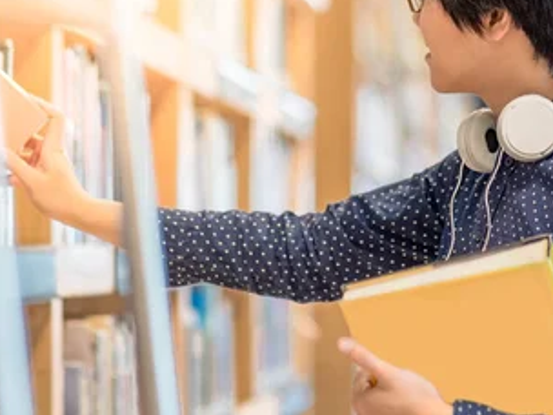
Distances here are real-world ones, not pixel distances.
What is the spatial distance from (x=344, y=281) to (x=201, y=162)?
1187 mm

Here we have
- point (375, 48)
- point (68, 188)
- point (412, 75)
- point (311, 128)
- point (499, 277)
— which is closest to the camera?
point (499, 277)

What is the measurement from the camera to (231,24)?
3279 millimetres

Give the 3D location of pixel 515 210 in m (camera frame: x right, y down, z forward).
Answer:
(0.26, 0.00, 1.46)

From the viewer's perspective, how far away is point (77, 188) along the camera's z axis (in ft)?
5.28

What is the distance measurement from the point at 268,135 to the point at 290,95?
29 centimetres

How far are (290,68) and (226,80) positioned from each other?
1324 mm

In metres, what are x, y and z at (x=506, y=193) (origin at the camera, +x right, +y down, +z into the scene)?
(0.26, -0.02, 1.49)

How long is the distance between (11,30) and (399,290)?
2.41ft

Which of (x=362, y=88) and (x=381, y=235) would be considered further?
(x=362, y=88)

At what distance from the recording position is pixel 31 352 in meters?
1.97

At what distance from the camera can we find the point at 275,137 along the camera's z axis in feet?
12.6

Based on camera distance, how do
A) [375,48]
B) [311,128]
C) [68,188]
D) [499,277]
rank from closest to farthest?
[499,277], [68,188], [311,128], [375,48]

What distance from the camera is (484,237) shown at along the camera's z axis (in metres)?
1.51

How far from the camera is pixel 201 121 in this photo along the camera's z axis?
295 centimetres

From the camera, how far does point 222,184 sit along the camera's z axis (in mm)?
3068

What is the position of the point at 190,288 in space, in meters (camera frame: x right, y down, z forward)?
(-0.19, 0.17, 2.88)

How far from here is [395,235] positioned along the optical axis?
1.74m

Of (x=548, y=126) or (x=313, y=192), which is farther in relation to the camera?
(x=313, y=192)

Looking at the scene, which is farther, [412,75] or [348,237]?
[412,75]

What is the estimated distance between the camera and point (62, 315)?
2235mm

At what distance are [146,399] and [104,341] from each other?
1103mm

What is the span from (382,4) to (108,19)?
4617 millimetres
